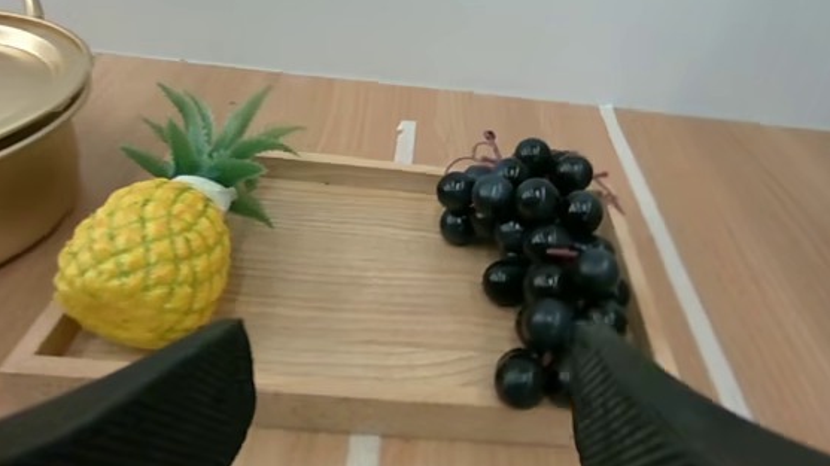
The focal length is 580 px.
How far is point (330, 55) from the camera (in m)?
0.463
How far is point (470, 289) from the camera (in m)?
0.289
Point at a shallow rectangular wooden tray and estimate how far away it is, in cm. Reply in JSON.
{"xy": [376, 331], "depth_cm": 26.0}
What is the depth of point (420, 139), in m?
0.412
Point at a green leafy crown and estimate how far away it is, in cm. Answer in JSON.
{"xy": [221, 158], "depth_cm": 26.9}
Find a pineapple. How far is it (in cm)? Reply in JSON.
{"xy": [140, 279], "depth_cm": 20.5}
